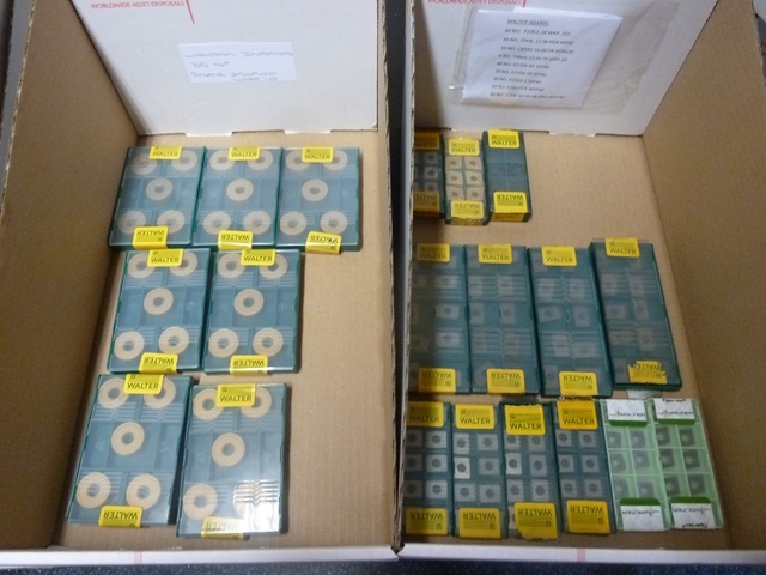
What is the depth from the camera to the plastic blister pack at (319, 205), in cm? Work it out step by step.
Opposite edges: (342, 147), (342, 250)
Actual size across the line of sight ≈ 9.8 cm
Size in the image = 250 - 147 = 103 px
Focal length ≈ 550 px
Distance = focal length · actual size / size in the image = 550 · 9.8 / 103 = 52.3 cm
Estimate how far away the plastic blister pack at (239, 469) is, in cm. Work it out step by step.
Opposite edges: (214, 385), (214, 532)
Actual size across the line of sight ≈ 11.5 cm
Size in the image = 532 - 385 = 147 px
Distance = focal length · actual size / size in the image = 550 · 11.5 / 147 = 43.0 cm
